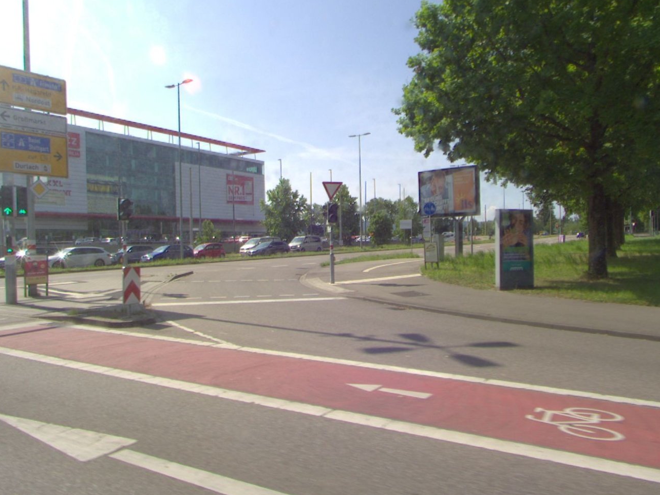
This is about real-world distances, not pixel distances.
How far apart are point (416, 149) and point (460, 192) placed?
11160 mm

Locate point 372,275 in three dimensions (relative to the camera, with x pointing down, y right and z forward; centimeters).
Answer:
(118, 185, 2218)

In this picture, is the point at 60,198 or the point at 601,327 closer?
the point at 601,327

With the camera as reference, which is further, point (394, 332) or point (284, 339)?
point (394, 332)

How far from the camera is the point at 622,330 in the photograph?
9241mm

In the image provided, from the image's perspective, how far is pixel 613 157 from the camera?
15.8 meters

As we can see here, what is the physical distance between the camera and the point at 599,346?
27.2ft

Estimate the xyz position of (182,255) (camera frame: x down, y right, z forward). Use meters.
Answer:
(0.58, -11.05, 37.38)

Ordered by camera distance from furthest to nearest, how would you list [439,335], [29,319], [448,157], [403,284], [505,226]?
[448,157] > [403,284] > [505,226] > [29,319] > [439,335]

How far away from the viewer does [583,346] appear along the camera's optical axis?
8.21 m

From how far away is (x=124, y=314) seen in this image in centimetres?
1092

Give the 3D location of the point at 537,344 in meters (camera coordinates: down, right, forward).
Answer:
(1.54, 3.40, 8.35)

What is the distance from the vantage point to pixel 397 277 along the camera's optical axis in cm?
2093

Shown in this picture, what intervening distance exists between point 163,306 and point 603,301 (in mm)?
11231

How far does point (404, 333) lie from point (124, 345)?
487 cm

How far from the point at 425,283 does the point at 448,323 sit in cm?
777

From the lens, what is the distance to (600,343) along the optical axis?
8.55m

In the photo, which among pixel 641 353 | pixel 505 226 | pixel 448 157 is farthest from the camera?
pixel 448 157

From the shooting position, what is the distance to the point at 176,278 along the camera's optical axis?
22067 mm

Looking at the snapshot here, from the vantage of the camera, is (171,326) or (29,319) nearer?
(171,326)

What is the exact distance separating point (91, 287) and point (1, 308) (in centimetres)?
541

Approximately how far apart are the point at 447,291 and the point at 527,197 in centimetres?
3145

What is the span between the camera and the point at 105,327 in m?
9.82
